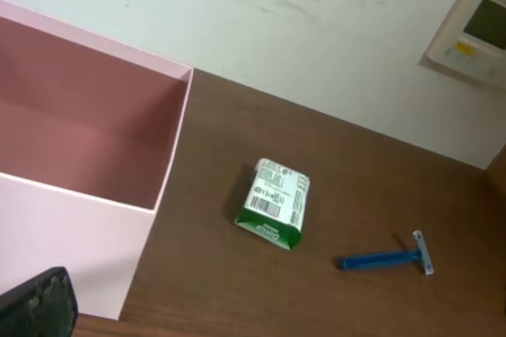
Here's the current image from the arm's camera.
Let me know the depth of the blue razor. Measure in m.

~0.396 m

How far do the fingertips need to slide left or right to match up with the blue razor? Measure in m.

right 0.084 m

